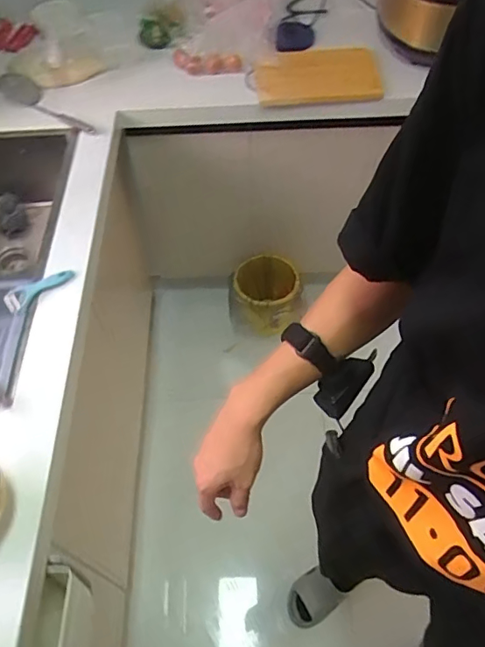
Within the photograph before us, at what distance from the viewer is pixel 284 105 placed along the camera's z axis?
50.14 inches

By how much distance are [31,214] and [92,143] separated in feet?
0.947

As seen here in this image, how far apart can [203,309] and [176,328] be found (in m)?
0.137

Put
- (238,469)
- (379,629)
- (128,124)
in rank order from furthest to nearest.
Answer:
(128,124) → (379,629) → (238,469)

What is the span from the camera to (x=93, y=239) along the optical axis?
100.8 centimetres

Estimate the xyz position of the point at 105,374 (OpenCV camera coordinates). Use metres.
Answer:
(-0.520, 0.193, 1.918)

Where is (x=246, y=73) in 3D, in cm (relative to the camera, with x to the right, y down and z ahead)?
(1.0, -65.0, 132.1)

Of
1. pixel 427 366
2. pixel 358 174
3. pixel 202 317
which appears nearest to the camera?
pixel 427 366

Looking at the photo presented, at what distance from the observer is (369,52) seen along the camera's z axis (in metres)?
1.352

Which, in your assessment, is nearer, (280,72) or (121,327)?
(280,72)

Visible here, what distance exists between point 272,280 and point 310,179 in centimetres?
34.3

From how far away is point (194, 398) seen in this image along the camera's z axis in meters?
2.117

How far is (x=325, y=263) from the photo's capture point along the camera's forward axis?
184.3cm

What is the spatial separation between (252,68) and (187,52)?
17.4cm

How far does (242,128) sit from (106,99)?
1.143 ft

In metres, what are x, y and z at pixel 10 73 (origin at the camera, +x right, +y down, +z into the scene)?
(-0.585, -0.630, 1.285)

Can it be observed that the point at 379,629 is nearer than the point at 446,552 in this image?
No

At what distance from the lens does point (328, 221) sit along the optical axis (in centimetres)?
171.3

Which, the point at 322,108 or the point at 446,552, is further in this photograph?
the point at 322,108

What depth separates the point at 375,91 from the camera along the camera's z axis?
1.305 m

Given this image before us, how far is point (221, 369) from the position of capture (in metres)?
2.150

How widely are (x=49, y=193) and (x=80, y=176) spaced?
503mm

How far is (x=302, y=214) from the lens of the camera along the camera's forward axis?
1.687 meters
